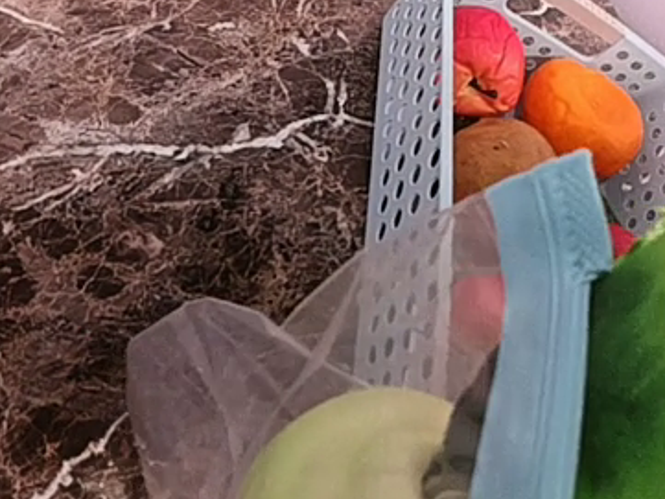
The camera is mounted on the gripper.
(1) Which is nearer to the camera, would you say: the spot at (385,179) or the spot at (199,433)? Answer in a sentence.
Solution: The spot at (199,433) is closer.
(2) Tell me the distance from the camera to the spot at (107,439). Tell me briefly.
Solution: 227 mm.
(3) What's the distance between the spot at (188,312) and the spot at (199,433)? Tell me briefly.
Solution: 51 mm or so.
